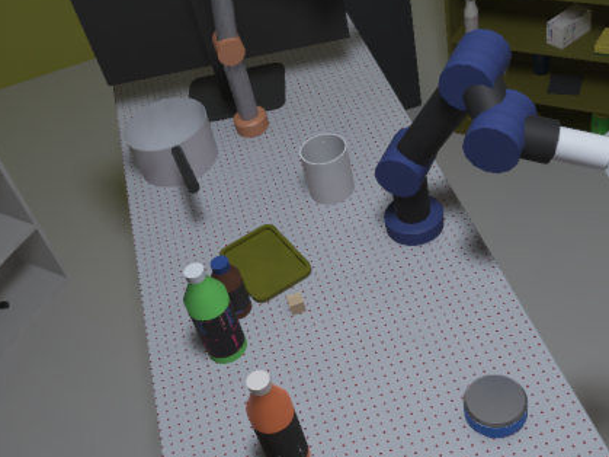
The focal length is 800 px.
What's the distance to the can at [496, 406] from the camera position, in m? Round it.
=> 1.1m
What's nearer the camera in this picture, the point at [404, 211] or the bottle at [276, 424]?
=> the bottle at [276, 424]
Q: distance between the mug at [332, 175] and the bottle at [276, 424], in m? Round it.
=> 0.5m
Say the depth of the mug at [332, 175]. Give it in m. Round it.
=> 1.4m
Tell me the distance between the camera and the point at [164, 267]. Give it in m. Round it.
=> 1.4m
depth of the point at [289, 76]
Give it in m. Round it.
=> 1.8m
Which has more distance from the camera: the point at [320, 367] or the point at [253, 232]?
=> the point at [253, 232]
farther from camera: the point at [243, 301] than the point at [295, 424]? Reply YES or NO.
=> YES
